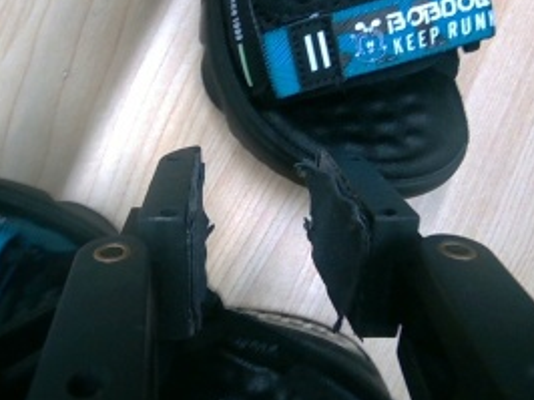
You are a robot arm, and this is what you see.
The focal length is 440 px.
Operator: I'm about to grab the blue strap near x=336, y=47. How wide is it? (Unit: inches) Leave out the unit.
Robot: 0.7
Operator: The blue strap near x=336, y=47 — real length? (Unit: inches) Leave out the unit.
Robot: 2.6
